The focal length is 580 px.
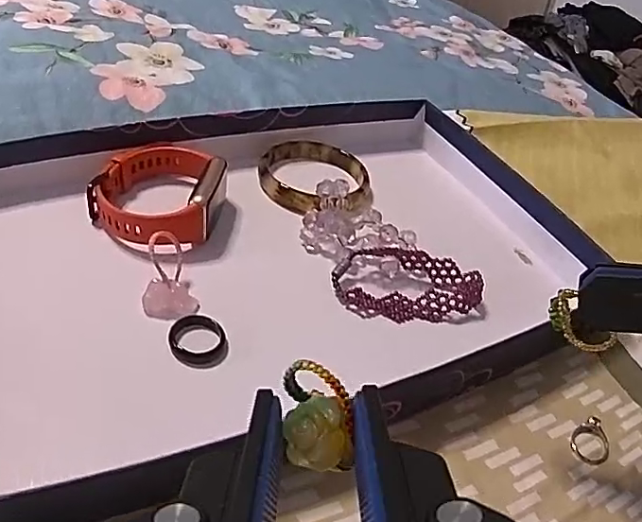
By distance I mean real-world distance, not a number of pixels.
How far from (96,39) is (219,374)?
48.4 centimetres

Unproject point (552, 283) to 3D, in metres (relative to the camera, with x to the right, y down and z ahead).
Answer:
(0.127, 0.012, 0.302)

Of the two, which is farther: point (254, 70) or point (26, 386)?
point (254, 70)

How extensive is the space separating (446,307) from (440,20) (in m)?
0.877

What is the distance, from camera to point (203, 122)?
307mm

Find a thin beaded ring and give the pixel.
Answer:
(573, 322)

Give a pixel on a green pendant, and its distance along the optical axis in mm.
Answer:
[312, 441], 122 mm

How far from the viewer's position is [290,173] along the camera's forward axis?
0.332 m

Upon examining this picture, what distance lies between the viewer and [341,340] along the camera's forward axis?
0.795ft

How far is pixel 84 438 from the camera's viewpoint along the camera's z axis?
0.603 ft

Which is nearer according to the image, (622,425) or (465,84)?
(622,425)

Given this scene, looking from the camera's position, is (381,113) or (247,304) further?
(381,113)

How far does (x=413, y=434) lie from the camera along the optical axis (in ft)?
0.700

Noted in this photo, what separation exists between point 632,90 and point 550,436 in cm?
163.8

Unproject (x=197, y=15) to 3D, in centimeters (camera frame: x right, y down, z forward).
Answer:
(-18.4, -36.7, 80.4)

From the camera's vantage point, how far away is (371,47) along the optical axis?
787mm

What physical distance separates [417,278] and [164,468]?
16.3 centimetres

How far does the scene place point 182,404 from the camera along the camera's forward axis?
0.203 metres

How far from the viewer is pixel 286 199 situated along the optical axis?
11.84 inches

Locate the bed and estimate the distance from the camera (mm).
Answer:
[43, 8], 612 mm
